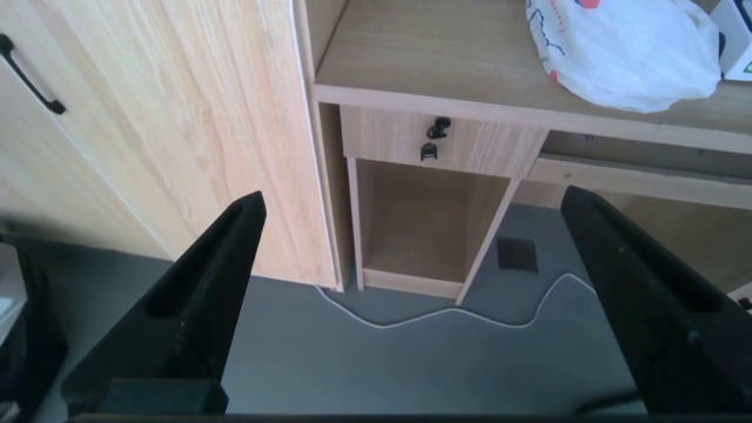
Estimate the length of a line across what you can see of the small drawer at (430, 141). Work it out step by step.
Physical size ≈ 29.2 cm
Edges: (343, 132), (537, 153)
Apparent size = √((537 - 343)² + (153 - 132)²) = 195 px
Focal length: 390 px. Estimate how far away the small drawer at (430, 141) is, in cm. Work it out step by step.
Distance from the camera = focal length × physical size / apparent size = 390 × 29.2 / 195 = 58.4 cm
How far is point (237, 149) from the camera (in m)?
0.656
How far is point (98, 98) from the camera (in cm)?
61.0
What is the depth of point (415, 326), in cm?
109.2
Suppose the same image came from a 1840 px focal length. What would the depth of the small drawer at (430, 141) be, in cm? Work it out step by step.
Distance from the camera = focal length × physical size / apparent size = 1840 × 29.2 / 195 = 275.5 cm
